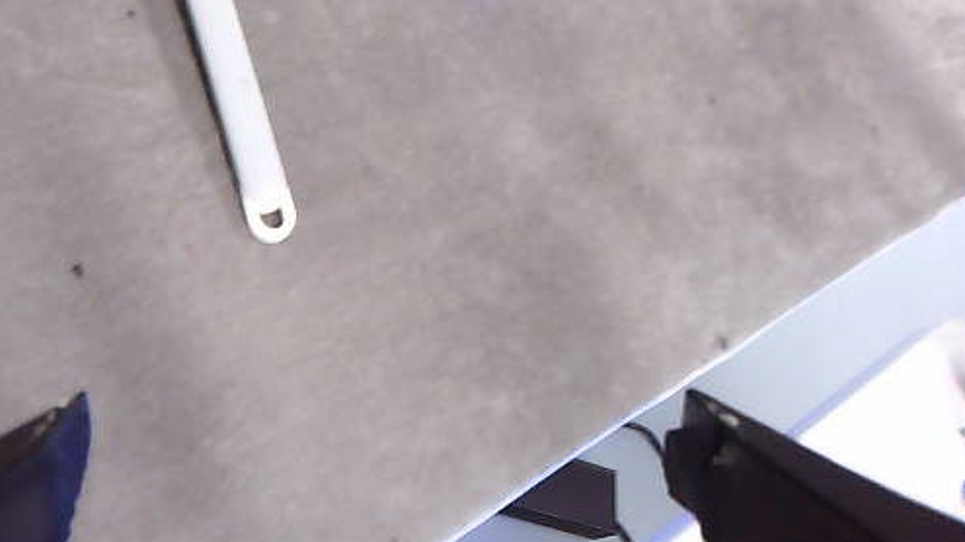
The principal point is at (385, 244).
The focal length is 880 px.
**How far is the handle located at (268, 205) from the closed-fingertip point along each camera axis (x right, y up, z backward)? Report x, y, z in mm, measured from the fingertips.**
(-47, 43, -223)

